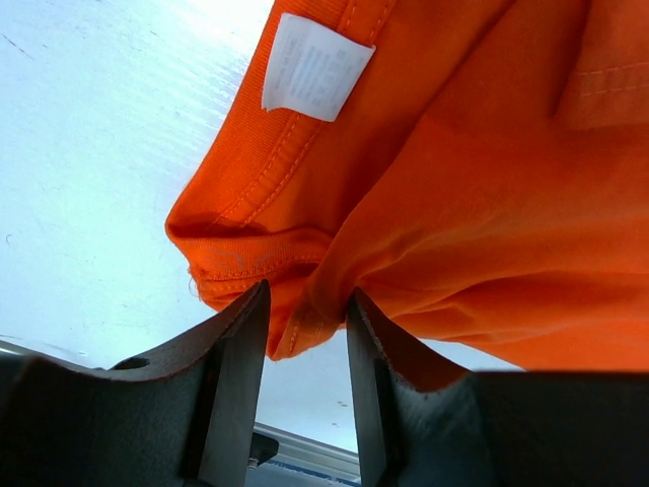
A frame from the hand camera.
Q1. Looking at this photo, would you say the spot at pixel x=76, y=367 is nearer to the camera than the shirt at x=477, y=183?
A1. No

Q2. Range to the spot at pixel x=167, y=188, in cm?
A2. 16.4 cm

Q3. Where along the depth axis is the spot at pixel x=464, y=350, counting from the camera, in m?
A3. 0.215 m

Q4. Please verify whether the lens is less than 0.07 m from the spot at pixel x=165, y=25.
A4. No

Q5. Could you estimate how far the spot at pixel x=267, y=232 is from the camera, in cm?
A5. 15.0 cm

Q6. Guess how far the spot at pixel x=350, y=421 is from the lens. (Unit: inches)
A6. 12.2 in

